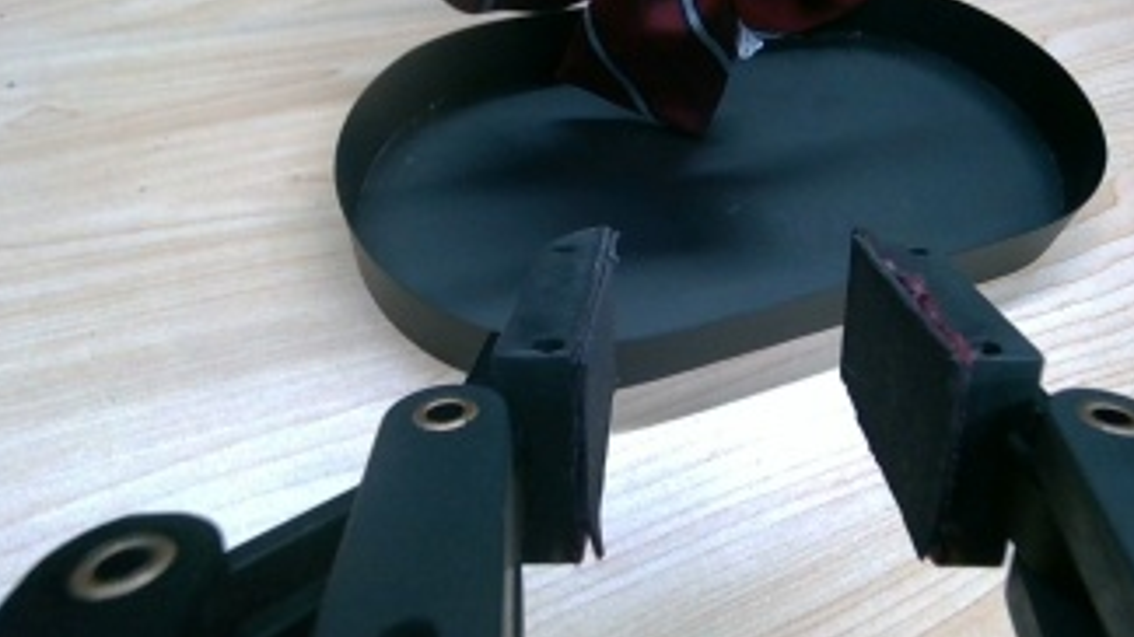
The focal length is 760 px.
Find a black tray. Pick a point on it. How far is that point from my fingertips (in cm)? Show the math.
Where the fingertips would meet: pixel (723, 299), depth ≈ 11.4 cm
Black tray: pixel (442, 187), depth ≈ 27.6 cm
Ahead = object depth − fingertip depth = 27.6 − 11.4 = 16.2 cm
Right of the fingertips ≈ -8.8 cm
Down from the fingertips ≈ -3.0 cm
Total distance = √(ahead² + right² + down²) = √(16.2² + (-8.8)² + (-3.0)²) = 18.7 cm
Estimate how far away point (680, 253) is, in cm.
27.2
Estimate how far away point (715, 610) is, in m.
0.199
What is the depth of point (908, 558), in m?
0.215
